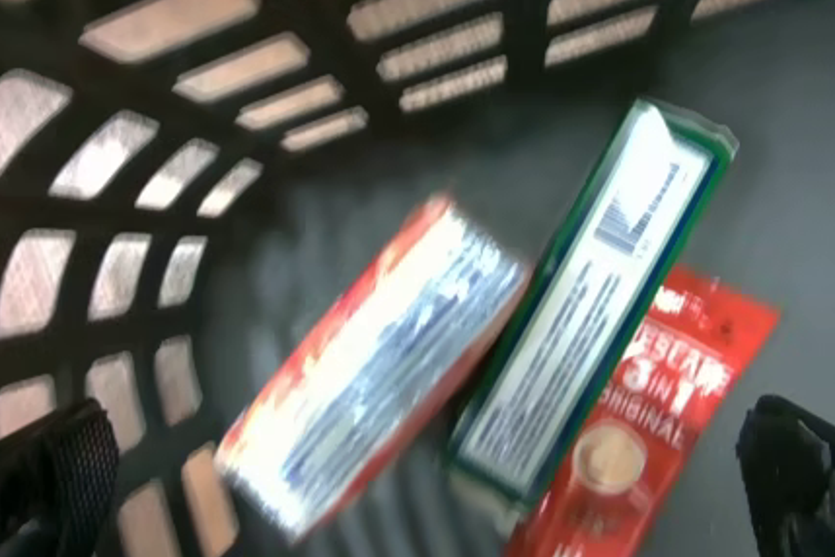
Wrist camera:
1. With y measured upward from the image's bottom edge, is the y of the red sachet at 705,328 greater than the y of the white barcode label at 621,238?
No
2. Would taping a card over the right half of the image leave the white barcode label at 621,238 mostly uncovered?
No
3. Which side of the photo, top or bottom, should a crop start from so that the white barcode label at 621,238 disappears before the red sachet at 705,328?
Top
4. Hit the red sachet at 705,328 from its right side, as seen in the image: would it move toward the picture's middle?
Yes
